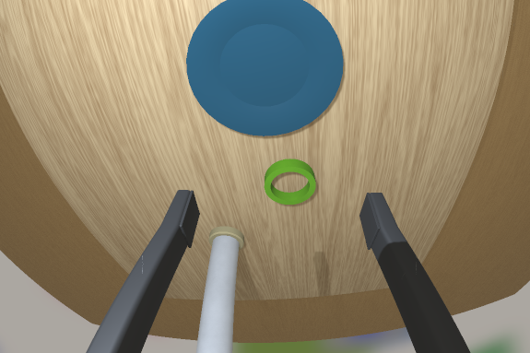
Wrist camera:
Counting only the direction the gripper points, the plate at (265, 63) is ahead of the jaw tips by 307 millimetres.
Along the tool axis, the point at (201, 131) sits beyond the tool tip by 310 millimetres.
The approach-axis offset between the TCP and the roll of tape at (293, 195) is 302 millimetres.
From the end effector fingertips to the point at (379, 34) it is 349 millimetres.
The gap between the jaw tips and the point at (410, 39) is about 375 millimetres.
